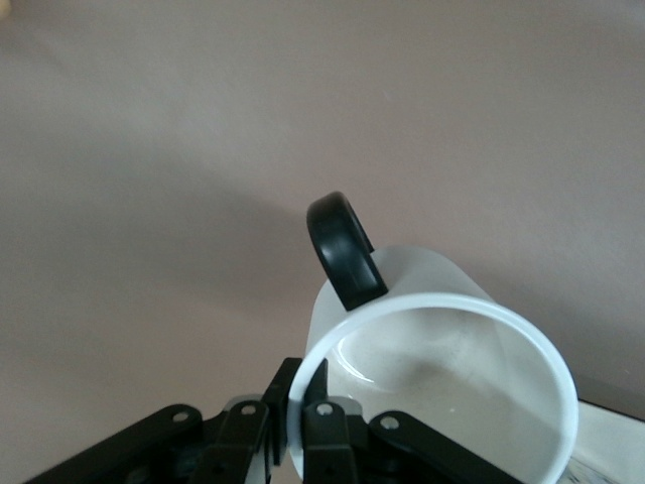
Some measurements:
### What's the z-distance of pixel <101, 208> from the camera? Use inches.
15.2 inches.

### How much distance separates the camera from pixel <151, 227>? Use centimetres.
38.3 centimetres.

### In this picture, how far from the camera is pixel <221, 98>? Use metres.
0.362 metres.

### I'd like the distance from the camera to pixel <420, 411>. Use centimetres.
18.7 centimetres.

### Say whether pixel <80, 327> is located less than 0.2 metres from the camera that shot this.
No.

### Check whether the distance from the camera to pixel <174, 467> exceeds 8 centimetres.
Yes.

